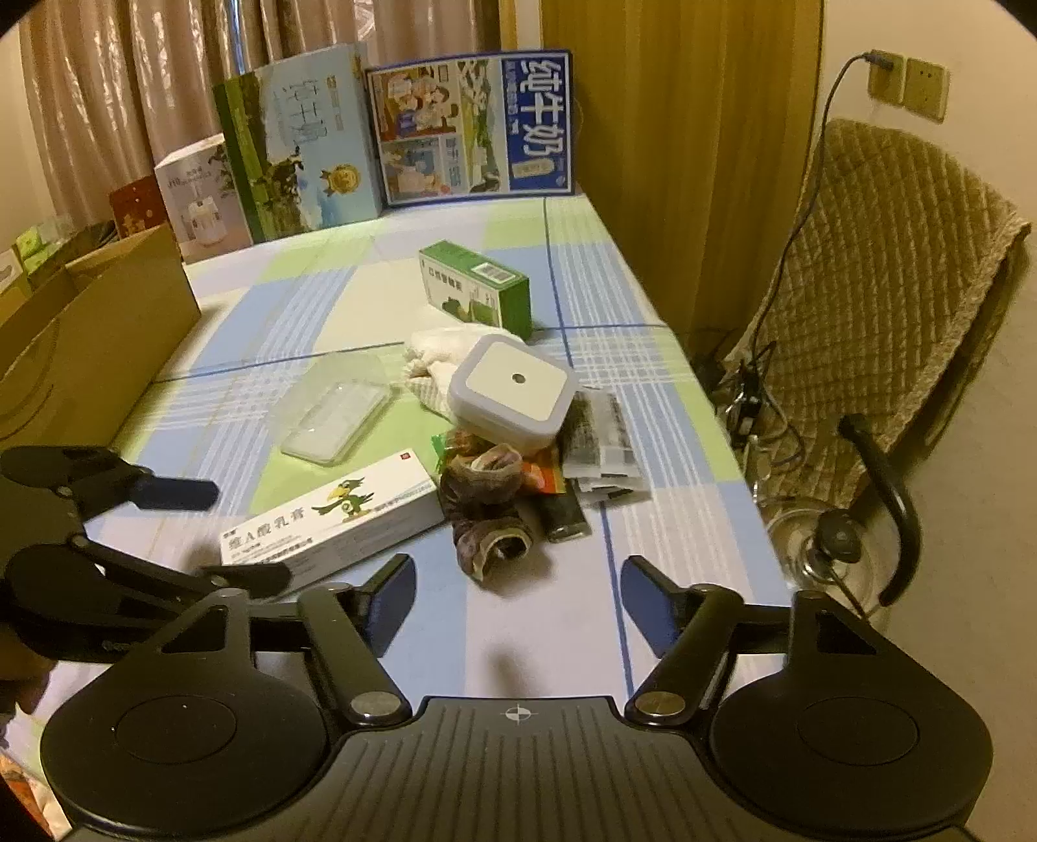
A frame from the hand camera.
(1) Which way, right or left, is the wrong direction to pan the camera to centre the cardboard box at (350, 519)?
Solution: right
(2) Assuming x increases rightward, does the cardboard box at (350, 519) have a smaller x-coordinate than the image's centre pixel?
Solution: yes
